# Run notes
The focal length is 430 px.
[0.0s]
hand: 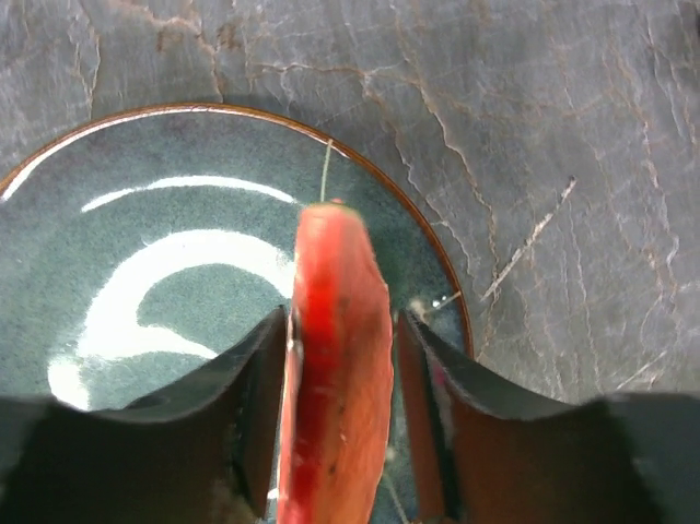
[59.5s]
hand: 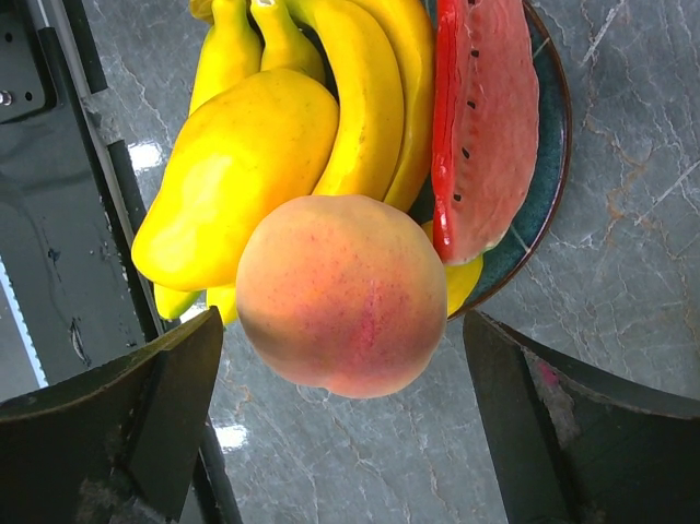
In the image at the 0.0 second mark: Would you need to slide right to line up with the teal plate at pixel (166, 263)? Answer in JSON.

{"result": false}

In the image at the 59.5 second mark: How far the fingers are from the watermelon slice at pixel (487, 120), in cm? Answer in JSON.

{"result_cm": 10.5}

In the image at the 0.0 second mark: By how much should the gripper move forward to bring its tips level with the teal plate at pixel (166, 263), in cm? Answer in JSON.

{"result_cm": 3.6}

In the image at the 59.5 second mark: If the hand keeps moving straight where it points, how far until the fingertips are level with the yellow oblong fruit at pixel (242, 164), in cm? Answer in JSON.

{"result_cm": 6.4}

